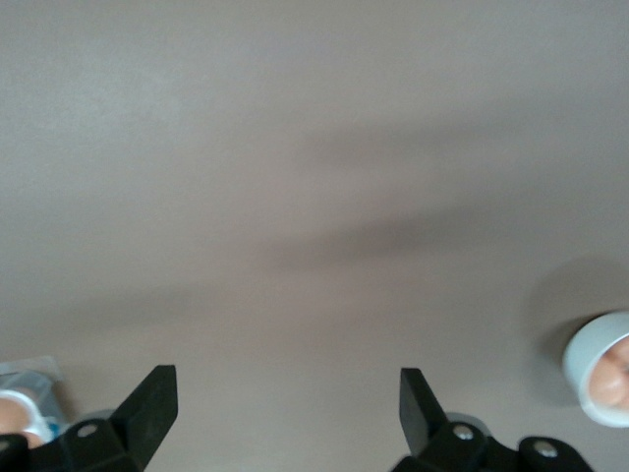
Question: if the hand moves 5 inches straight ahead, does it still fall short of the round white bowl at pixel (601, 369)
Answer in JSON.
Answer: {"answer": true}

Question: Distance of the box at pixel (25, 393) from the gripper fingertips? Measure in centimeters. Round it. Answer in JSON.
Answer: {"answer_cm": 34}

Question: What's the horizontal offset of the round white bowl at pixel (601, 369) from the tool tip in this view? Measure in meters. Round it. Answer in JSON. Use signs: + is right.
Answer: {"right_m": 0.29}

